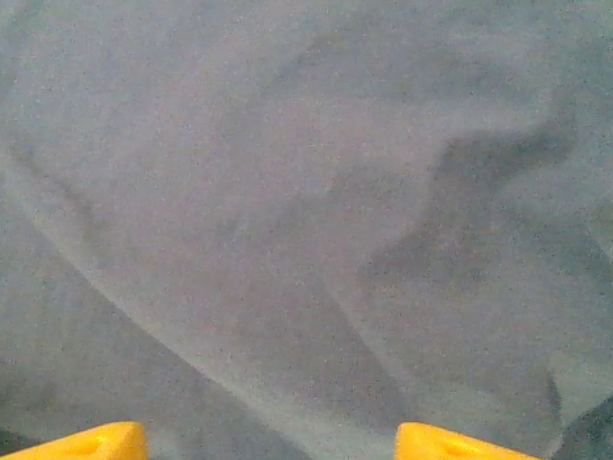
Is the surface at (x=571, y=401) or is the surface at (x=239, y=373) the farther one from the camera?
surface at (x=239, y=373)

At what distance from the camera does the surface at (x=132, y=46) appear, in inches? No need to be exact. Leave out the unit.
10

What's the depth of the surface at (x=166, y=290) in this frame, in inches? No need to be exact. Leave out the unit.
9

